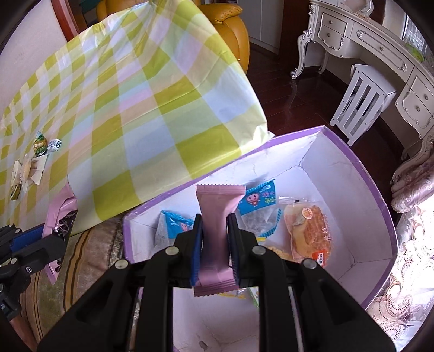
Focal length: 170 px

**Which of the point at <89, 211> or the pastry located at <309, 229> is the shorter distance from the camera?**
the point at <89, 211>

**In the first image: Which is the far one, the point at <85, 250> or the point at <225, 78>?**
the point at <225, 78>

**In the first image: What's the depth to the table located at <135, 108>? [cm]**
roughly 20.6 cm

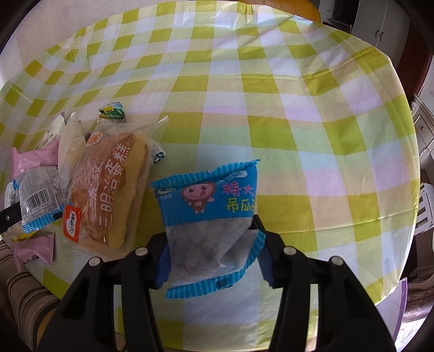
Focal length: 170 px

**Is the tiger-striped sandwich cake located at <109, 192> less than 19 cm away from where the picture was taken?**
yes

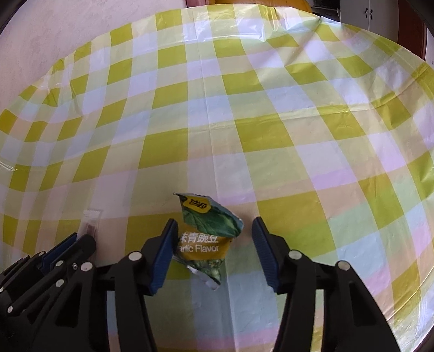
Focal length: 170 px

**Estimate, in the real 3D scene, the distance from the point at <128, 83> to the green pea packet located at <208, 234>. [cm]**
roughly 31.8 cm

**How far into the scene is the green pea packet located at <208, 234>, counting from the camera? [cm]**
roughly 9.6 cm

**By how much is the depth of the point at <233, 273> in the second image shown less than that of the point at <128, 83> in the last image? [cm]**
18.6 cm

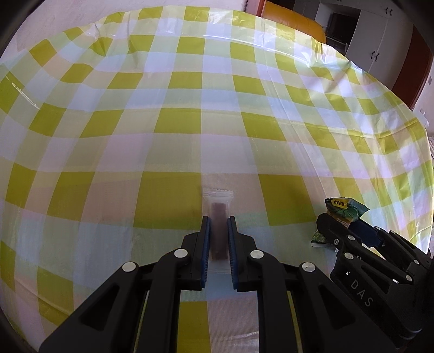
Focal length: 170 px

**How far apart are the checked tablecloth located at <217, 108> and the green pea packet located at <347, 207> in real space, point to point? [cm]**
roughly 20.4 cm

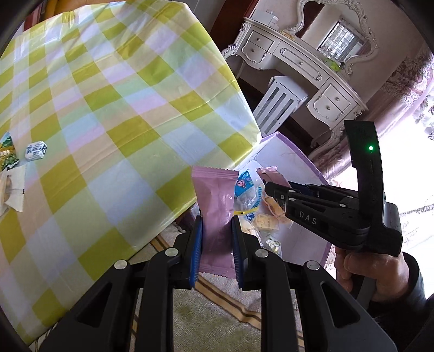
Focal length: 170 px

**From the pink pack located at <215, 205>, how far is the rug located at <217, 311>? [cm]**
roughly 8.5 cm

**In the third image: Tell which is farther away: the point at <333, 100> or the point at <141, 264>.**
the point at <333, 100>

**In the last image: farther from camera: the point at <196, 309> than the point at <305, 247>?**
no

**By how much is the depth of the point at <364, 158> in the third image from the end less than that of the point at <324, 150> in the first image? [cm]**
7.7 cm

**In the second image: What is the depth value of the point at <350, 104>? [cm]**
roughly 16.9 cm

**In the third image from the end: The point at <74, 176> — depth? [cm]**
roughly 18.4 cm

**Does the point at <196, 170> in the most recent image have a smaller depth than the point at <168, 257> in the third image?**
no

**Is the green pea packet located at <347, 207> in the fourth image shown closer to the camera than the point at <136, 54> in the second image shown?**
yes

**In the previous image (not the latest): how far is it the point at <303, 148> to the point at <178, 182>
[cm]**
roughly 16.9 cm

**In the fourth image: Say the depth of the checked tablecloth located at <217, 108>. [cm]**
roughly 22.4 cm

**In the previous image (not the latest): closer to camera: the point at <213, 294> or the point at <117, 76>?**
the point at <213, 294>

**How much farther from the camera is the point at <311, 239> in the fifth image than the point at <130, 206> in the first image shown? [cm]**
18.2 cm

